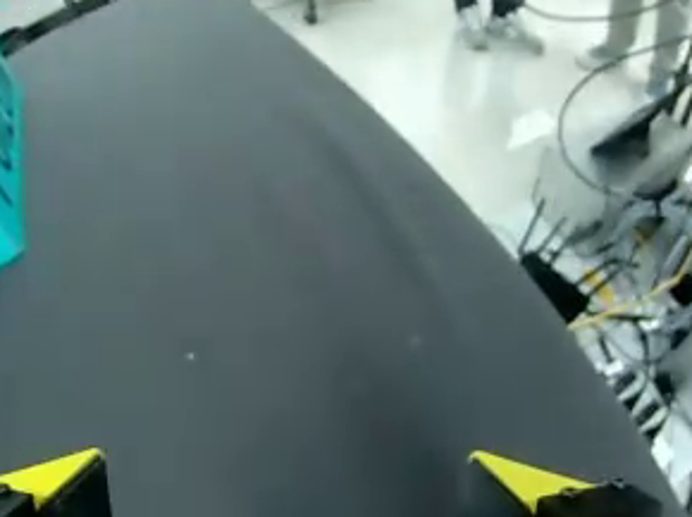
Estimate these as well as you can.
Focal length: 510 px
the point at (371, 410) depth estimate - 33.8 cm
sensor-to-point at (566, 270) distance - 111.9 cm
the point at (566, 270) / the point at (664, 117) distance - 52.7 cm
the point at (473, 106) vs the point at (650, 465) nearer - The point at (650, 465)
